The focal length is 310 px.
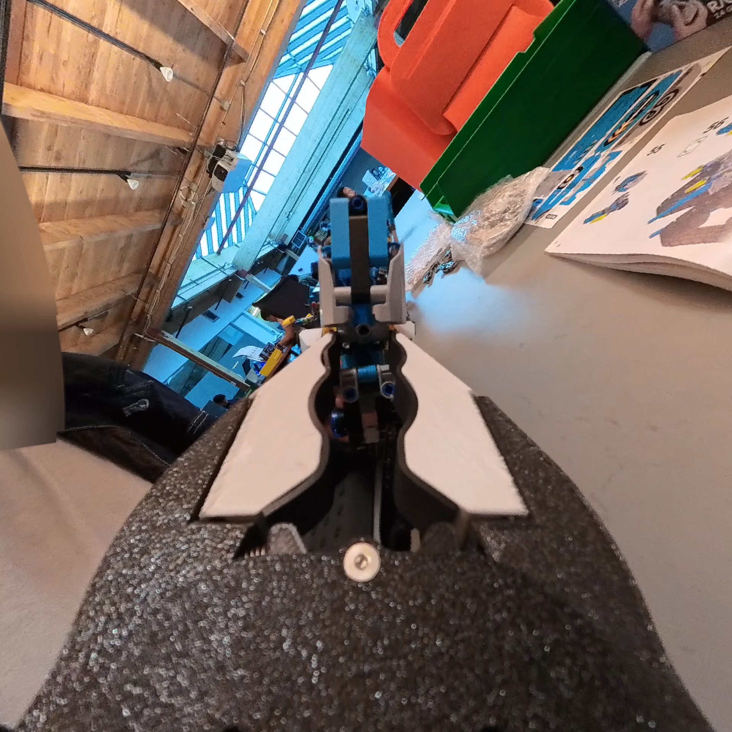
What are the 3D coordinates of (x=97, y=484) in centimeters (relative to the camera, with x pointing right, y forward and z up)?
(-23.6, 27.0, -10.4)

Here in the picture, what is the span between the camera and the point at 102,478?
27.7 cm

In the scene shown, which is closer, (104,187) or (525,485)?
(525,485)

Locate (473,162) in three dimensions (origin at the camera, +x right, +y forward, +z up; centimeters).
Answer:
(14.7, 41.9, 27.7)

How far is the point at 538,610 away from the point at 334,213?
0.131 m

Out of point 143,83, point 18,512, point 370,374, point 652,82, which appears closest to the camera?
point 370,374

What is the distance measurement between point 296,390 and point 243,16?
538.0 centimetres

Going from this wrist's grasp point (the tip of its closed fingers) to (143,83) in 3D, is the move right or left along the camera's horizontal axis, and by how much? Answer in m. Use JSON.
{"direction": "left", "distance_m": 2.349}

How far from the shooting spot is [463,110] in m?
0.560

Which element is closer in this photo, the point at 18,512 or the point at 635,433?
the point at 635,433

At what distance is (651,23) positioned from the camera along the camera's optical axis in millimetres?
315

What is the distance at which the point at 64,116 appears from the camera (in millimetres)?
2470

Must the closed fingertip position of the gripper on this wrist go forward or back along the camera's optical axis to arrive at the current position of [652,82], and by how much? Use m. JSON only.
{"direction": "forward", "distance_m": 0.158}

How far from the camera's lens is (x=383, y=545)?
244 mm

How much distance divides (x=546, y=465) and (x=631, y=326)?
0.531 feet

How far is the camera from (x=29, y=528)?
0.219m

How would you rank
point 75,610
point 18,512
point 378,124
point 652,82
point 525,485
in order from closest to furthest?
point 525,485 < point 75,610 < point 18,512 < point 652,82 < point 378,124

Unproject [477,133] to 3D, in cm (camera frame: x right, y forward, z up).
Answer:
(14.5, 40.2, 30.4)

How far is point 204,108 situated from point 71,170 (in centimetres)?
212.0

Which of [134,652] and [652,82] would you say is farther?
[652,82]

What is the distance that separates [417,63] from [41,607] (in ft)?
2.644

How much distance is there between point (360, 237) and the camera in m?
0.123

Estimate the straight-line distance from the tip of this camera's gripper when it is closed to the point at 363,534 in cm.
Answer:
19.3

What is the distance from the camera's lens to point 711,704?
0.090m

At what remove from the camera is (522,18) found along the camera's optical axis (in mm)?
516

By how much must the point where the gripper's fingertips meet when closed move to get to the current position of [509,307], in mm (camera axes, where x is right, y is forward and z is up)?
(139, 143, 41)

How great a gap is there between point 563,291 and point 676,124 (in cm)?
15.5
